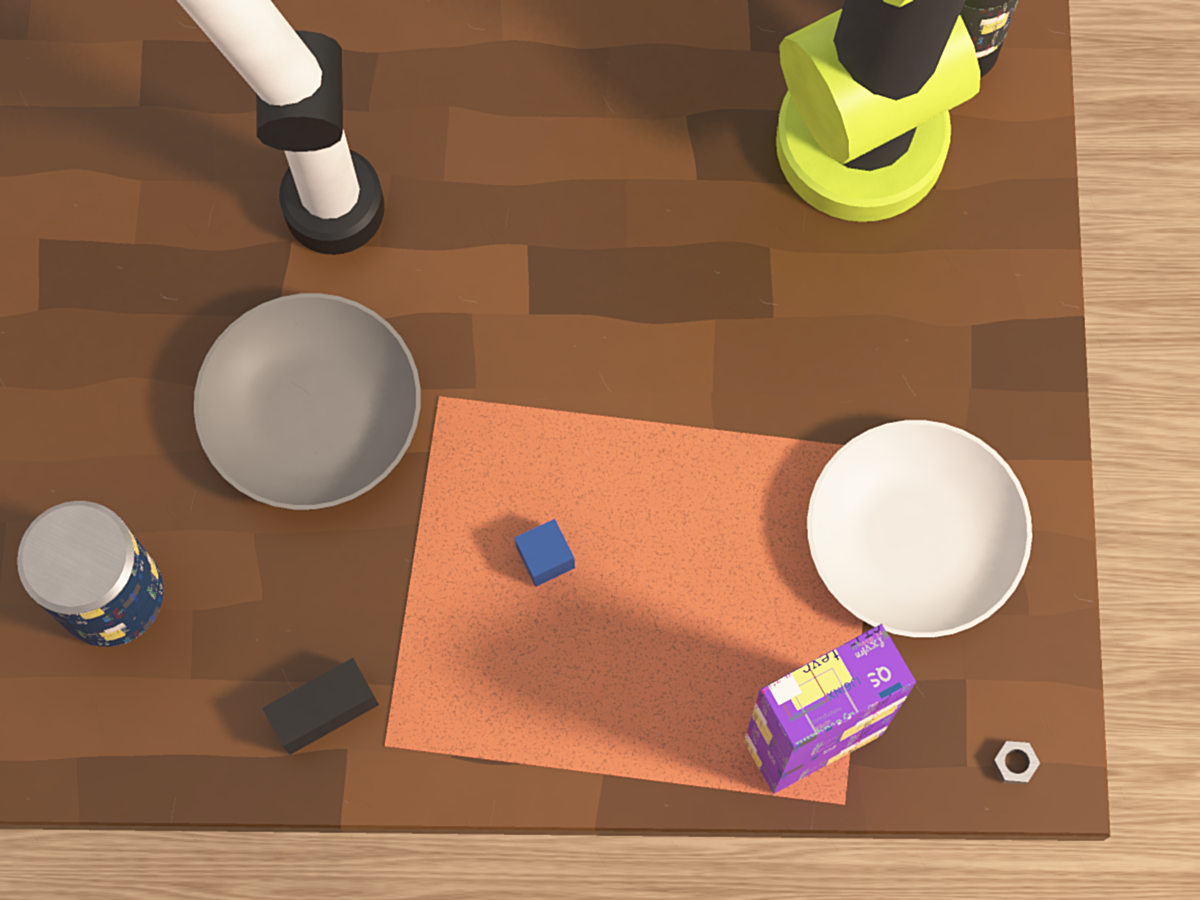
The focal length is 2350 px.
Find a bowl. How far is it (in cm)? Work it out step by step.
Location: (307, 401)
Edge pixels: (194, 401), (419, 401)
Apparent size = 419 - 194 = 225 px
True size ≈ 15.3 cm
Distance = focal length · true size / apparent size = 2350 · 15.3 / 225 = 159.8 cm
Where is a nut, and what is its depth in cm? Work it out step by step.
Location: (1027, 756)
Edge pixels: (1002, 782), (1028, 743)
Apparent size = √((1028 - 1002)² + (782 - 743)²) = 47 px
True size ≈ 3.1 cm
Distance = focal length · true size / apparent size = 2350 · 3.1 / 47 = 155.0 cm
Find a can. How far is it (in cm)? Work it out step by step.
Location: (90, 573)
Edge pixels: (50, 614), (132, 533)
Apparent size = √((132 - 50)² + (614 - 533)²) = 115 px
True size ≈ 7.1 cm
Distance = focal length · true size / apparent size = 2350 · 7.1 / 115 = 145.1 cm
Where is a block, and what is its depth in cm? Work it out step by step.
Location: (320, 706)
Edge pixels: (275, 731), (365, 681)
Apparent size = √((365 - 275)² + (731 - 681)²) = 103 px
True size ≈ 6.7 cm
Distance = focal length · true size / apparent size = 2350 · 6.7 / 103 = 152.9 cm
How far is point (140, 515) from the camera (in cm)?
160.6
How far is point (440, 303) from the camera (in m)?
1.649
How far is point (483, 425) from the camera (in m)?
1.621
